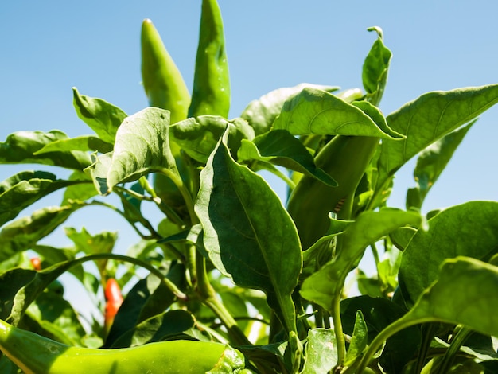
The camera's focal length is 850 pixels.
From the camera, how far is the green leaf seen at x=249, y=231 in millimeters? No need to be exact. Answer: ~488 millimeters.
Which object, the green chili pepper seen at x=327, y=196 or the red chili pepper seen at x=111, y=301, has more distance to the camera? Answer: The red chili pepper.
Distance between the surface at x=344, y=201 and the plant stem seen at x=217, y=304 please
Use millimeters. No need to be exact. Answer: ~126 millimeters.
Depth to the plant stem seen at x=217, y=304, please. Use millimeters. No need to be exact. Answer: ~622 millimeters.
